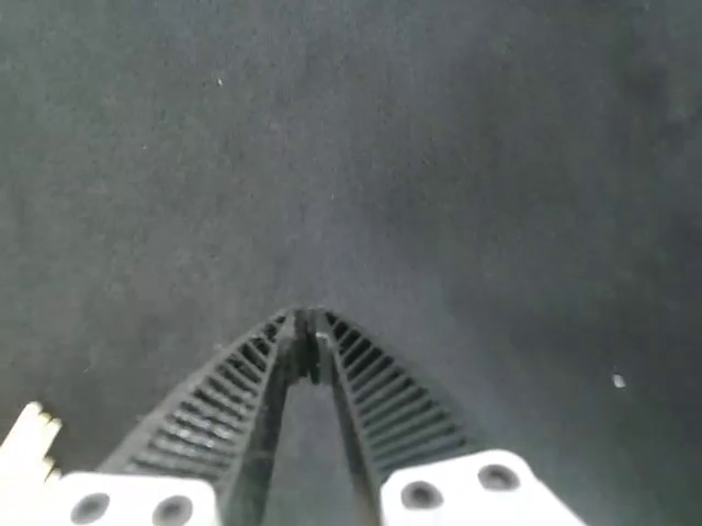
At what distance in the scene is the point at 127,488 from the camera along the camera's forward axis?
0.074 meters

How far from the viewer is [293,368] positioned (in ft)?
0.391

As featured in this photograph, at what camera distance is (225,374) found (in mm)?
102

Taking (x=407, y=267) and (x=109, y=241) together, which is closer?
(x=407, y=267)

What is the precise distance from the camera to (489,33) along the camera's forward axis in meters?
0.158

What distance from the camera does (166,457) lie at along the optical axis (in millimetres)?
83

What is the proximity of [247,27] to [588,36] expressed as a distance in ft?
0.371

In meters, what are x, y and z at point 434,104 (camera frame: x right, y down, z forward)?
(0.029, -0.050, 0.162)

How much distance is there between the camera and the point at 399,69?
0.165 meters

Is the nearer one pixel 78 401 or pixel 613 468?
pixel 613 468

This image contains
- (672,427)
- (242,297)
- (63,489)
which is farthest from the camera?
(242,297)

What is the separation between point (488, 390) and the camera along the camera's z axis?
0.155m

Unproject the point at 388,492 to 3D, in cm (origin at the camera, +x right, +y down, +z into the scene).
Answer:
(0.7, 3.5, 7.5)

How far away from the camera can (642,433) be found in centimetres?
14.5

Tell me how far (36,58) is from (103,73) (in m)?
0.034

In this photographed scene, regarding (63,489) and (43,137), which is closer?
(63,489)

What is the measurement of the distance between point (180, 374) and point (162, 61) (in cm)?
11.6

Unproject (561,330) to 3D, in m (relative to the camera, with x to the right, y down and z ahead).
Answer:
(0.065, 0.022, 0.151)

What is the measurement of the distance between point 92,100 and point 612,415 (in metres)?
0.212

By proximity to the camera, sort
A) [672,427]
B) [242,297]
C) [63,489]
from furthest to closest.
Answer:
[242,297], [672,427], [63,489]

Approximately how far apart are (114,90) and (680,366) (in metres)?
0.213

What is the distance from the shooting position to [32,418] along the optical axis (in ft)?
0.635

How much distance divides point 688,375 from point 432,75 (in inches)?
4.64
